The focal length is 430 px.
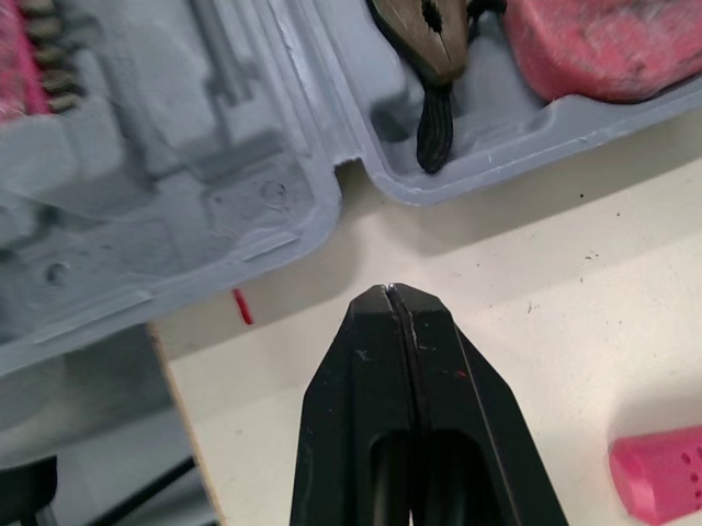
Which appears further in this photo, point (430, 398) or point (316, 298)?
point (316, 298)

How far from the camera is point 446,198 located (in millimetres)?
112

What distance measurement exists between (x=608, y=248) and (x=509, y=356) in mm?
44

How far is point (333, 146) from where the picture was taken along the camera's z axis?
0.115 m

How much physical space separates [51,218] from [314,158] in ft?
0.262

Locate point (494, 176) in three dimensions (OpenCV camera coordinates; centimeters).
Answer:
(3.7, -2.3, 11.3)

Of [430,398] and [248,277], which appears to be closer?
[430,398]

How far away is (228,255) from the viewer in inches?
4.57

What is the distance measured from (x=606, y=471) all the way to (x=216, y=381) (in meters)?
0.119

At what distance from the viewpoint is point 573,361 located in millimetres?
127

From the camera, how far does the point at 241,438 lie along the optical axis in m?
0.130

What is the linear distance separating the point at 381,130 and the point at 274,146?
1.17 inches

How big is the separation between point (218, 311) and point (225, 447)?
0.042m

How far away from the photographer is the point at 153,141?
0.124 metres

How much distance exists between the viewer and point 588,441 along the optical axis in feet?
0.413

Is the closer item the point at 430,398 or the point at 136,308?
the point at 430,398

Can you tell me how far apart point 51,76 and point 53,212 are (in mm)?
41

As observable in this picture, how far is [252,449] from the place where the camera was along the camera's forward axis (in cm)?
13.0

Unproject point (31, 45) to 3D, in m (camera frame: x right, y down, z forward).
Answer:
(-0.096, -0.065, 0.128)

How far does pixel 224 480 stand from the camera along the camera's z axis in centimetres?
13.0

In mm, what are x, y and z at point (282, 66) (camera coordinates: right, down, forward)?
(-19, -54, 117)
